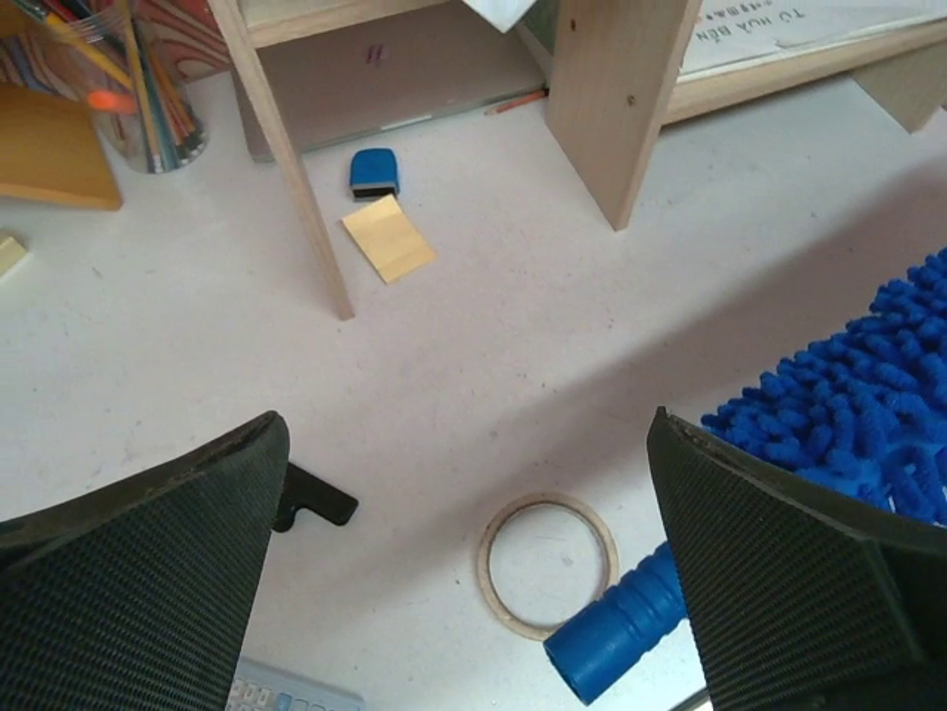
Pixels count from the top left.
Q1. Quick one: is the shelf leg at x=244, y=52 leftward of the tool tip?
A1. yes

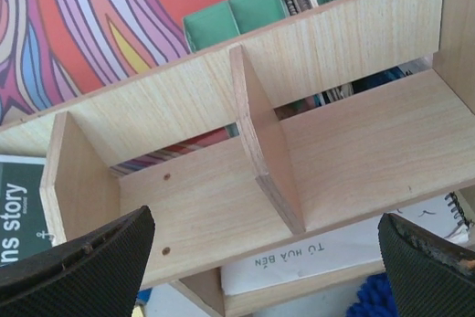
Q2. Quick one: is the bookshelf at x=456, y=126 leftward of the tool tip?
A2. no

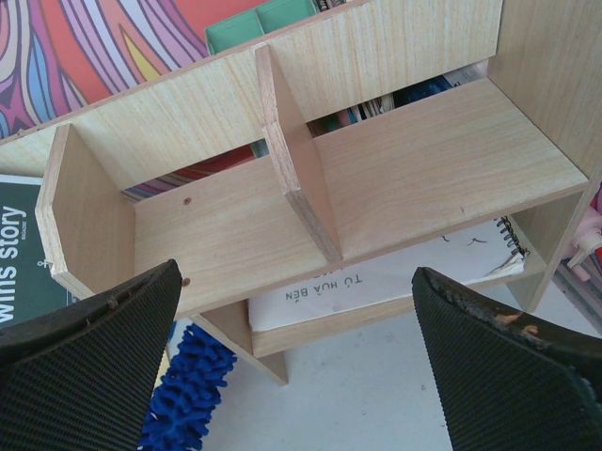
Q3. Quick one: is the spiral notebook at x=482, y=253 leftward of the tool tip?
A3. no

